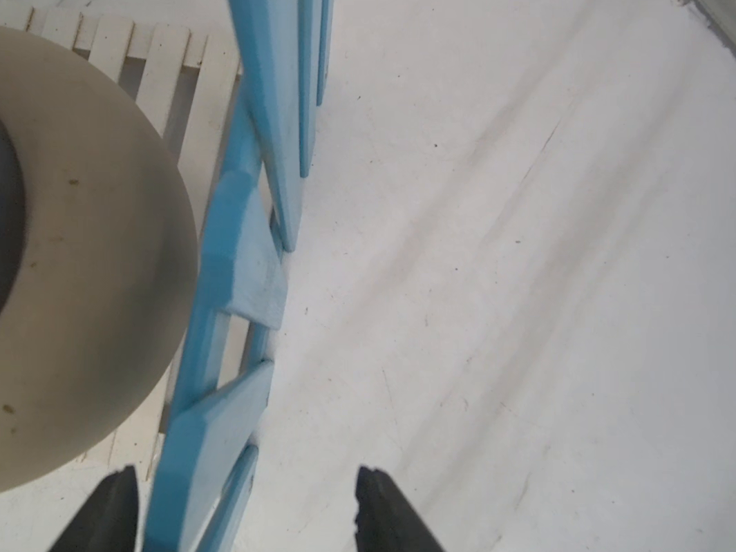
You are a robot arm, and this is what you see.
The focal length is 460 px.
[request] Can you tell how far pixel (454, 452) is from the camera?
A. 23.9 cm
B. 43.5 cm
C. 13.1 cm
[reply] A
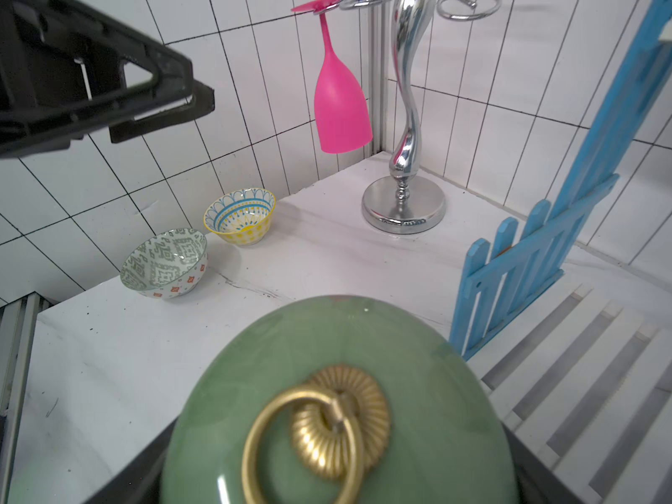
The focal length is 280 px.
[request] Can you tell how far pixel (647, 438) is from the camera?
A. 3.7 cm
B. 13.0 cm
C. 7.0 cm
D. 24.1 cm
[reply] D
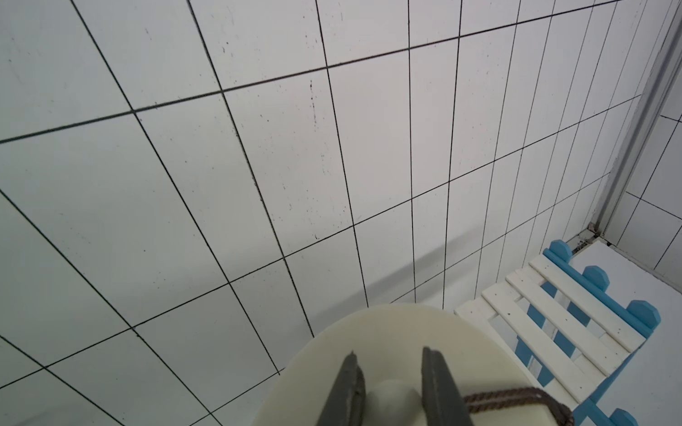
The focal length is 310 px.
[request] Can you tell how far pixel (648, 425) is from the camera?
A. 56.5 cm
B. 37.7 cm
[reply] B
